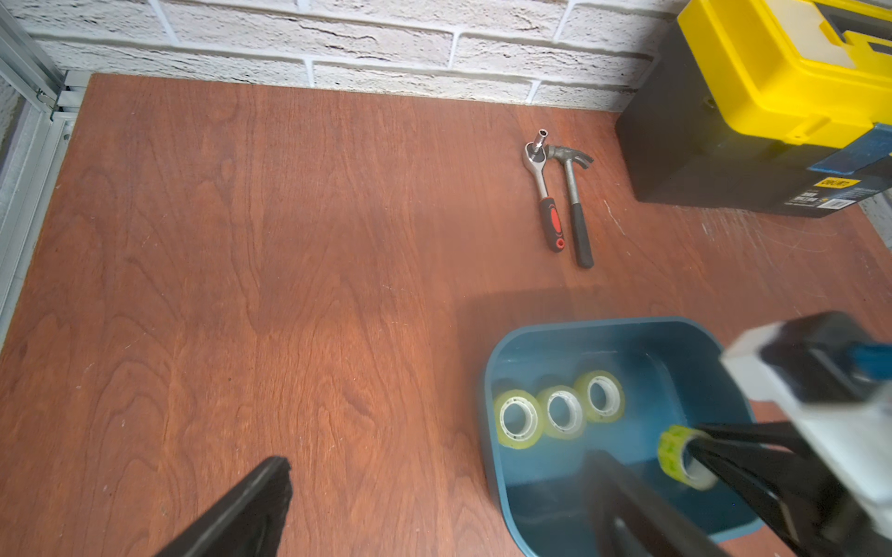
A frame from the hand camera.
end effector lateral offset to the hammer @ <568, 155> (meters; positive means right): +0.17
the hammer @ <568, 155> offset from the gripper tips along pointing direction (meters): 0.39
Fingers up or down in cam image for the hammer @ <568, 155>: up
